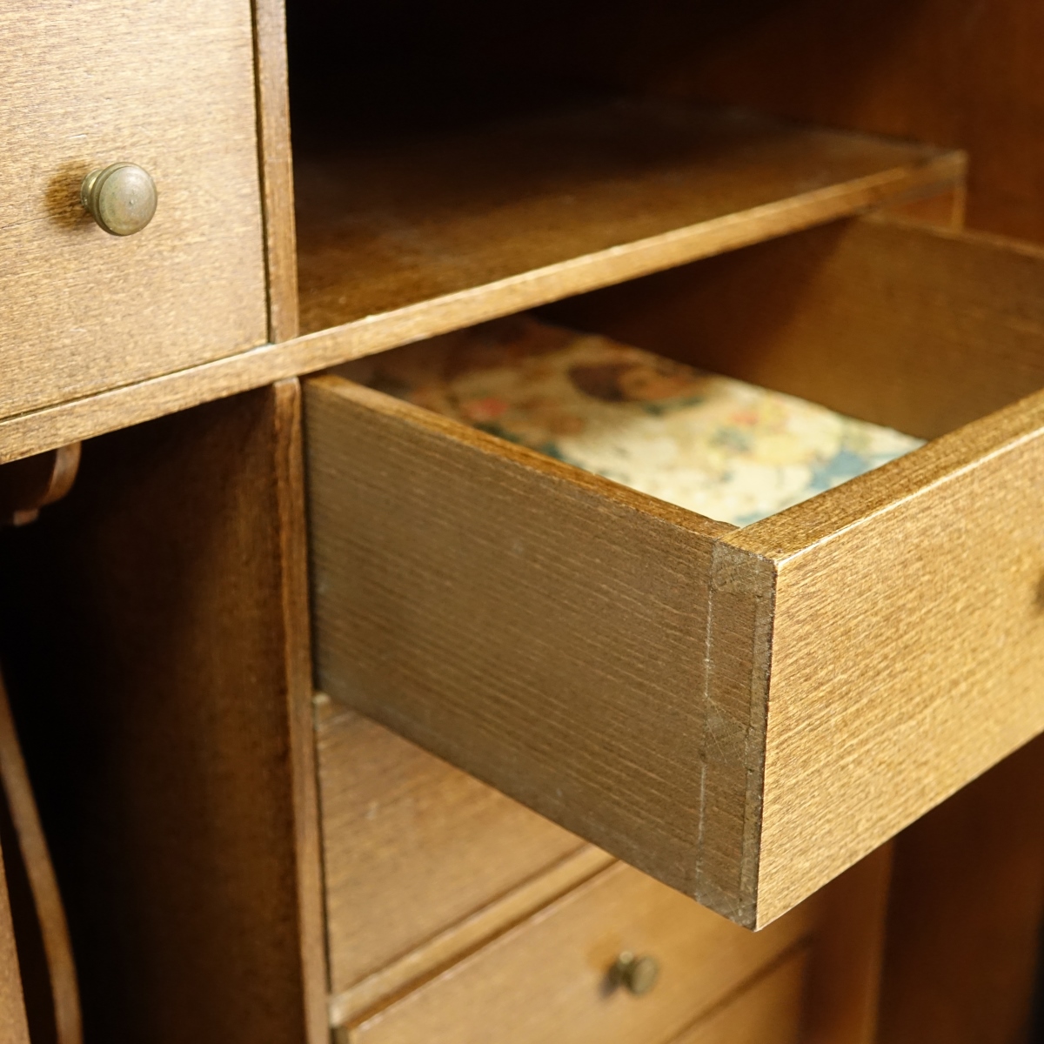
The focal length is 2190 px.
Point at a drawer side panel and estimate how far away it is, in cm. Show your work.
Location: (516, 619)
Opposite edges: (307, 393), (699, 824)
Span in pixels = sqrt((699 - 307)**2 + (824 - 393)**2) = 583 px
Actual span ~ 13.5 cm
Depth = focal length * actual span / span in pixels = 2190 * 13.5 / 583 = 50.7 cm
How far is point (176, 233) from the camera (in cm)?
48.1
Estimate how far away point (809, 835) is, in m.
0.484
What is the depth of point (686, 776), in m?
0.481
